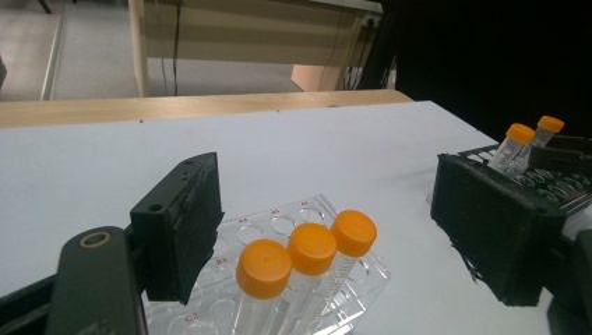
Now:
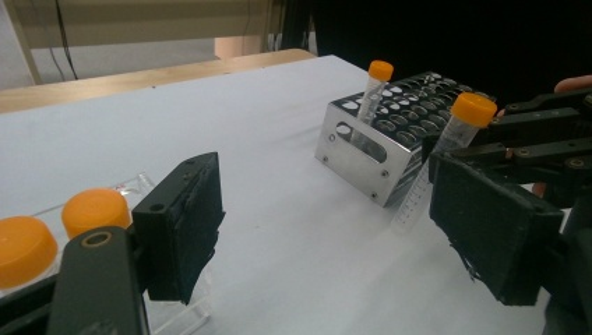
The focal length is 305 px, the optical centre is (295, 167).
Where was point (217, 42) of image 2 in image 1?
[295, 68]
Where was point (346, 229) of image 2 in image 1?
[465, 278]
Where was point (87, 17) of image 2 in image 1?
[196, 36]
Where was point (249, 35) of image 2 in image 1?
[329, 66]
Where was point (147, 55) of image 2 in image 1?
[232, 72]
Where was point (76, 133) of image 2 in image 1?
[224, 143]
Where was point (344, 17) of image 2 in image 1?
[429, 61]
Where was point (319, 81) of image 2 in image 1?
[421, 126]
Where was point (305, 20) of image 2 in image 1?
[388, 58]
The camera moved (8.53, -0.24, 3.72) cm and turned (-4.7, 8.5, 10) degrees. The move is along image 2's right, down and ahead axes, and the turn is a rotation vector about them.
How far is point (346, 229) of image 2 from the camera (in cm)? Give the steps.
Match in image 1: (465, 278)
Lens distortion: small
Corrected for the turn = (465, 278) rotated by (4.7, -8.5, -10) degrees = (420, 220)
Disparity in x = 420 - 346 = 74 px
Pixels from centre = 420 - 295 = 125 px
Depth = (focal length * move right - pixels from centre * move ahead) / disparity = (305 * 8.53 - 125 * 3.72) / 74 = (2601.65 - 465) / 74 = 2136.65 / 74 = 28.9 cm
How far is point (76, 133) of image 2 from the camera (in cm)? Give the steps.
Match in image 1: (224, 143)
Lens distortion: small
Corrected for the turn = (224, 143) rotated by (4.7, -8.5, -10) degrees = (168, 133)
Disparity in x = 168 - 76 = 92 px
Pixels from centre = 168 - 295 = -127 px
Depth = (focal length * move right - pixels from centre * move ahead) / disparity = (305 * 8.53 - (-127) * 3.72) / 92 = (2601.65 - (-472.44)) / 92 = 3074.09 / 92 = 33.4 cm
